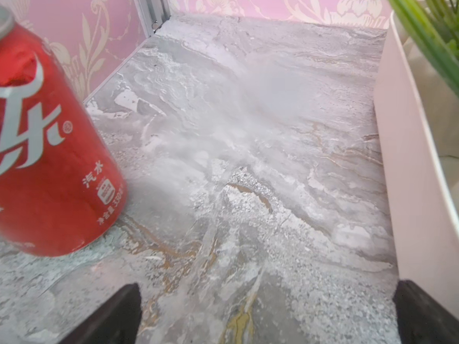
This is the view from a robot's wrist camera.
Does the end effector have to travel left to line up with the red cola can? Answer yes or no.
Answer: Yes
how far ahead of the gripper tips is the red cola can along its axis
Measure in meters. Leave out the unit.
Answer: 0.027
